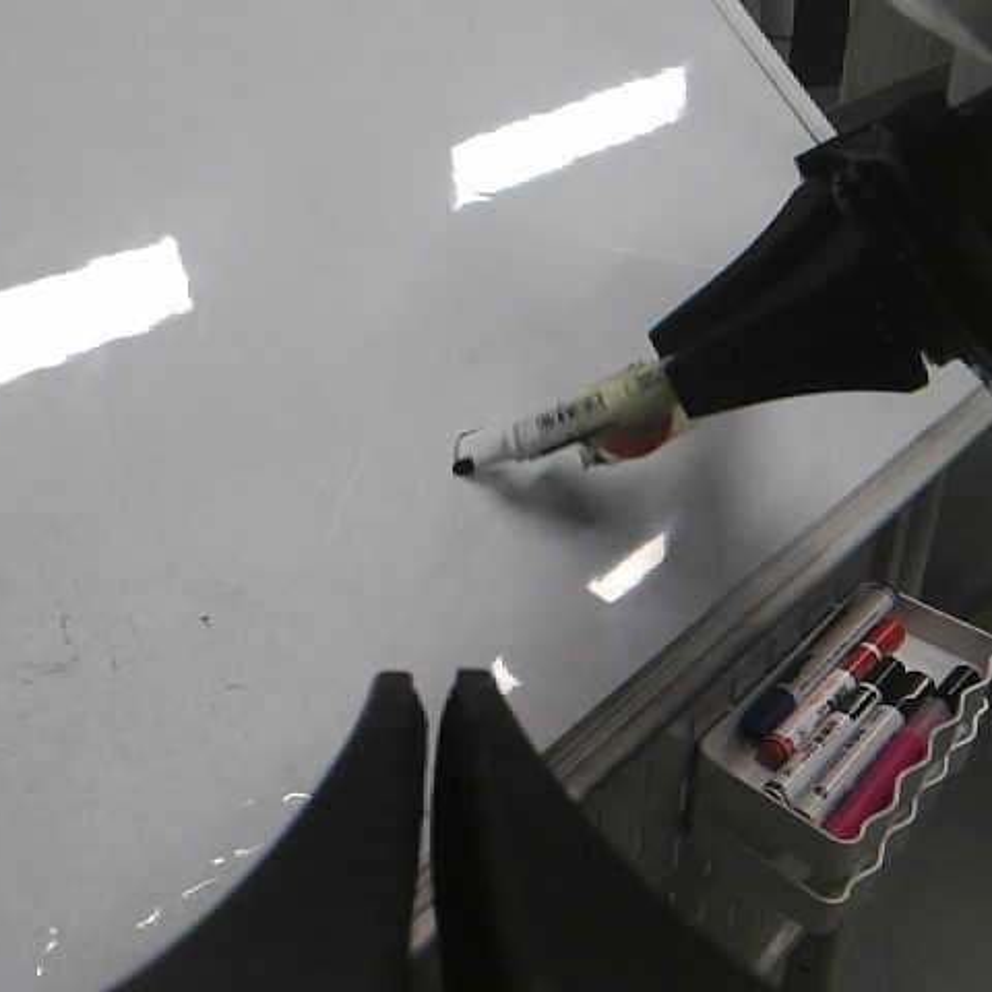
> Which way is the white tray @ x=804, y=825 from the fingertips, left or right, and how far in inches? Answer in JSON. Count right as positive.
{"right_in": 7.1}
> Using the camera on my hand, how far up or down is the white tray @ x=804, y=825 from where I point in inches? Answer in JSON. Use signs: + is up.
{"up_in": -10.3}
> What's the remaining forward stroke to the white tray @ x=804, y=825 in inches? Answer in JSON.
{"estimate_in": 11.5}
